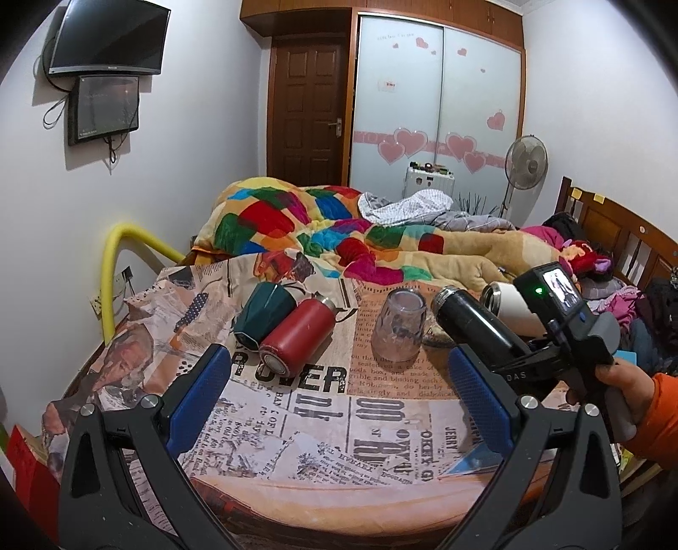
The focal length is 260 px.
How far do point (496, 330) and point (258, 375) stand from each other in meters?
0.306

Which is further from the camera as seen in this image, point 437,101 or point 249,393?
point 437,101

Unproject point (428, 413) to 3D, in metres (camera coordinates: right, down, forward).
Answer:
(0.106, 0.170, 0.268)

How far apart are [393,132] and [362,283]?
174.4cm

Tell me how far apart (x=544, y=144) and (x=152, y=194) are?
268.3cm

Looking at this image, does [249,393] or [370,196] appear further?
[370,196]

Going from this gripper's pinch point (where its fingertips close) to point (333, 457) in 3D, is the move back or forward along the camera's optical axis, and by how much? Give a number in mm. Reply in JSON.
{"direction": "forward", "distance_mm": 94}

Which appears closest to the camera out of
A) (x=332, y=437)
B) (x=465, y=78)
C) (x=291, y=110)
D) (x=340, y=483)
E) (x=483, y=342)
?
(x=340, y=483)

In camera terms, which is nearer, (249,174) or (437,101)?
(437,101)

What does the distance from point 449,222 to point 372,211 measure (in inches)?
13.20

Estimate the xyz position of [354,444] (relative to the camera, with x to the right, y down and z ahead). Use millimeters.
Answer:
(15, 187, 237)

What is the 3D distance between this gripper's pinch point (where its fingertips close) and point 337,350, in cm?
23.6

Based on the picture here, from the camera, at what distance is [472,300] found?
0.310 metres

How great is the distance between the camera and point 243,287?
61.6 centimetres

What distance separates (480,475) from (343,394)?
0.653 ft

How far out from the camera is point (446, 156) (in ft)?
6.195

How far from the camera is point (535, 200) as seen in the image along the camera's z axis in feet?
5.152

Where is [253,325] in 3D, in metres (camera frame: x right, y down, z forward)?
(-0.112, 0.070, 0.322)

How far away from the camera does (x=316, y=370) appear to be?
12.82 inches

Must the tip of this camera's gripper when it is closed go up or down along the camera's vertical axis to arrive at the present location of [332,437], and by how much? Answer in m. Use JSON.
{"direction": "down", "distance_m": 0.146}

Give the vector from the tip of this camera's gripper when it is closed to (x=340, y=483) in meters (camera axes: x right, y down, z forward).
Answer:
(0.001, 0.177, 0.067)

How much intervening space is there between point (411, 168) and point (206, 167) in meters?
1.526

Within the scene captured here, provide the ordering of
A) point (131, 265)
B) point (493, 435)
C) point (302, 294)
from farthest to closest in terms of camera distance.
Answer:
1. point (131, 265)
2. point (302, 294)
3. point (493, 435)

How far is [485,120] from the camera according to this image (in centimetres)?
166.5

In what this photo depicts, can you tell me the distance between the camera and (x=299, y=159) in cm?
262.3

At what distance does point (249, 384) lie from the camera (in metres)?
0.298

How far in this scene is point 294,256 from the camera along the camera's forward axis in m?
0.599
